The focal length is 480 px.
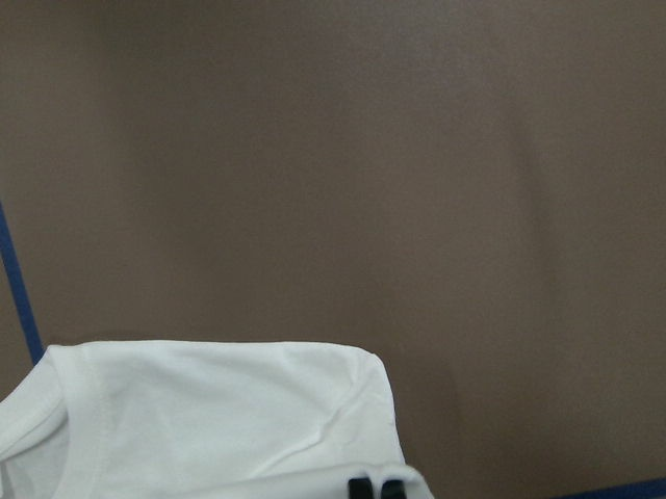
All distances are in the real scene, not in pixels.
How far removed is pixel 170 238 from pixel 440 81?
0.571ft

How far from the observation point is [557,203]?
0.245m

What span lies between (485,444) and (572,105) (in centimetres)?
18.2

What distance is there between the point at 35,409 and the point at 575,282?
323 millimetres

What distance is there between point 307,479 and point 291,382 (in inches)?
3.10

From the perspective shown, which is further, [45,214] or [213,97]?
[45,214]

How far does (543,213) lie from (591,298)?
5.0cm

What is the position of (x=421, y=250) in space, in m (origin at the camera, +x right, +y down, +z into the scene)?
(0.047, 0.001, 0.257)

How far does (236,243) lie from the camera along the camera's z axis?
0.898ft

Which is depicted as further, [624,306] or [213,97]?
[213,97]

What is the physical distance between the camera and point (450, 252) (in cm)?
25.5

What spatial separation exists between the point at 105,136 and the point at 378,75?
163 mm

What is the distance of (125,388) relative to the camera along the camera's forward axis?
287mm

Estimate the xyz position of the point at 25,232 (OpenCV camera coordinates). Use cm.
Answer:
(-19.0, -1.0, 29.5)

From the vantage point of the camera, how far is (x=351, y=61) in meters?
0.258

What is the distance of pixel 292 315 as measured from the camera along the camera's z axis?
27.0 cm

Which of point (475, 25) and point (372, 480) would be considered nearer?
point (372, 480)

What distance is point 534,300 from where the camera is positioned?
0.249 meters

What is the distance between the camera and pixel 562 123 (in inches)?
9.56

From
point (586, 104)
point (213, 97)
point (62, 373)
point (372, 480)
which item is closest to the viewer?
point (372, 480)

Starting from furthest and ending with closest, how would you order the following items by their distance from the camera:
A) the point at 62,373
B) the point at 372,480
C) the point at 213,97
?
the point at 62,373, the point at 213,97, the point at 372,480

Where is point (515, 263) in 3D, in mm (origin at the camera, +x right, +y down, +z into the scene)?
(94, 8, 250)

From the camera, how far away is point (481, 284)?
253 millimetres
